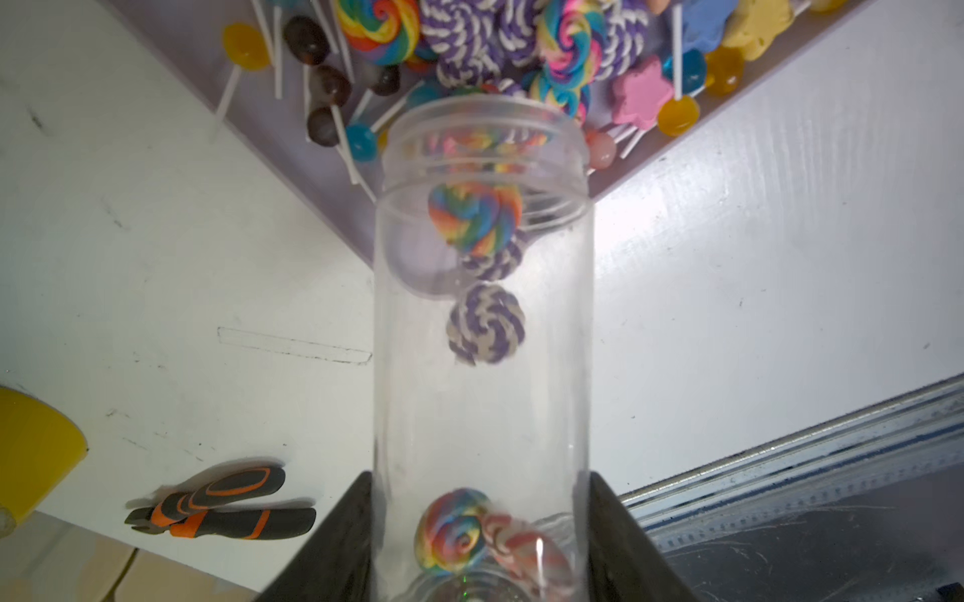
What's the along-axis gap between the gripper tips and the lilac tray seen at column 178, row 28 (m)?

0.094 metres more.

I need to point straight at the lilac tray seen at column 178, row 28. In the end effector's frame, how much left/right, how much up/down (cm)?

It's 11.4 centimetres to the left and 11.7 centimetres up in the gripper's frame.

